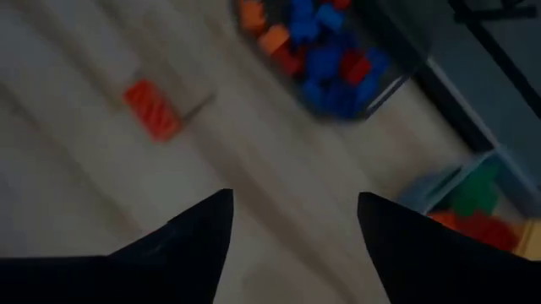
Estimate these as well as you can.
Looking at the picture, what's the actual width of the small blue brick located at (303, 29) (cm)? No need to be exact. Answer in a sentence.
It's about 2 cm across.
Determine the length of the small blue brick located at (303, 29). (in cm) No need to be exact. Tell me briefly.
Looks like 3 cm.
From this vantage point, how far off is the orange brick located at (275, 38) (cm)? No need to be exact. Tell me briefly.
Roughly 31 cm.
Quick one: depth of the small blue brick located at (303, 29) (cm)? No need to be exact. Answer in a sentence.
That's 31 cm.
